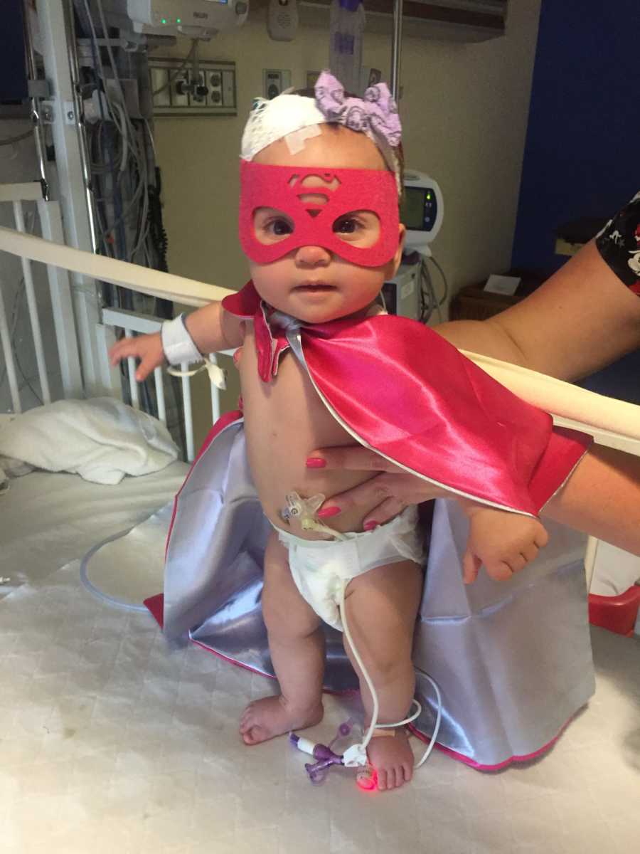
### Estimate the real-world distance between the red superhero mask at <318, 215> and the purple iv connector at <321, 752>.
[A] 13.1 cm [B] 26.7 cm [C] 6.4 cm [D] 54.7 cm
[D] 54.7 cm

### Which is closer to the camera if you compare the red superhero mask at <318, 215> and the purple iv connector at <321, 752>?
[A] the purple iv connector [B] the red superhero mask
[B] the red superhero mask

